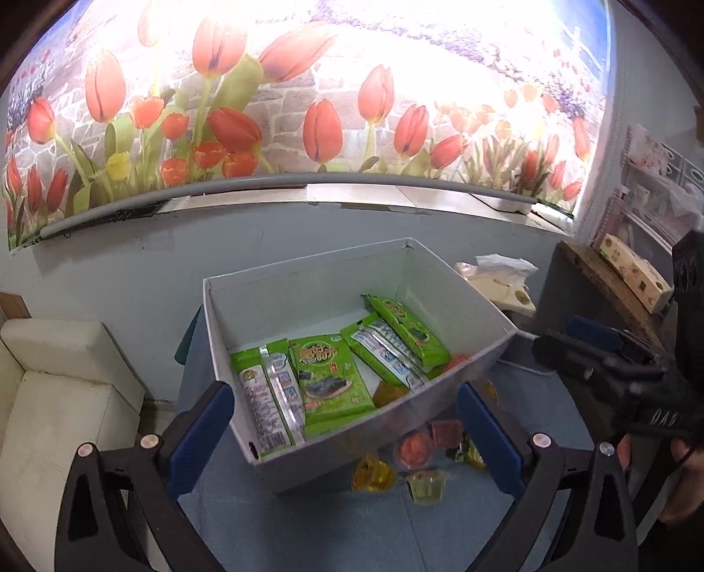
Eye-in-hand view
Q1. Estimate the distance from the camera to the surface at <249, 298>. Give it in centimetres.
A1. 30.8

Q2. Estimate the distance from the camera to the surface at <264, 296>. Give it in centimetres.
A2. 31.8

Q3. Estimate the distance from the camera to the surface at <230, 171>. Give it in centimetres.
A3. 34.3

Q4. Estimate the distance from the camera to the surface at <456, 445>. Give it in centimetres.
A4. 25.7

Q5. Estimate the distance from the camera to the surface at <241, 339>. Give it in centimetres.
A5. 33.7

